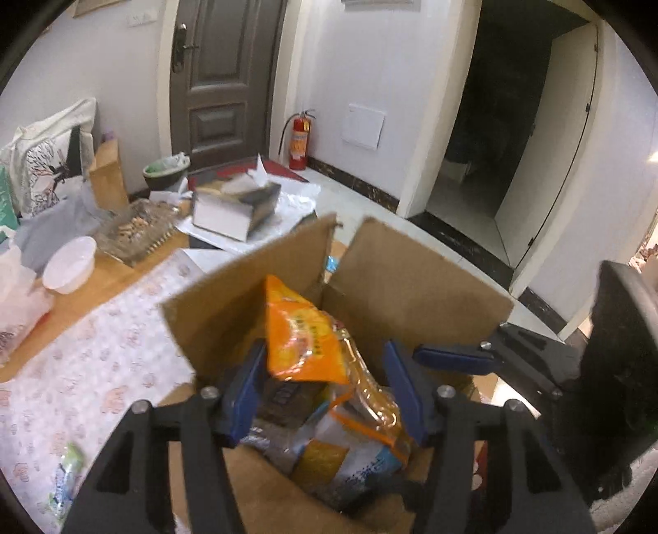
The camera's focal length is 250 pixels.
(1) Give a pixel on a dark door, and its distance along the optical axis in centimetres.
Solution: [230, 78], 136.0 centimetres
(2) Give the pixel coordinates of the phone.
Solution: There isn't a phone in this view.
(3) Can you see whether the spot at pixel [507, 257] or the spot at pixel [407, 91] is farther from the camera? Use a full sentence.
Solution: Of the spot at pixel [507, 257] and the spot at pixel [407, 91], the camera is farther from the spot at pixel [507, 257].
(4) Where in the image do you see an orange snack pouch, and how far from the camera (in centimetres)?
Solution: [304, 341], 10.8 centimetres
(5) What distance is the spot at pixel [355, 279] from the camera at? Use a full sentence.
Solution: Relative to the camera, the spot at pixel [355, 279] sits at a depth of 21.2 centimetres.
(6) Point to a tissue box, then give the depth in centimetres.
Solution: [234, 205], 33.2 centimetres
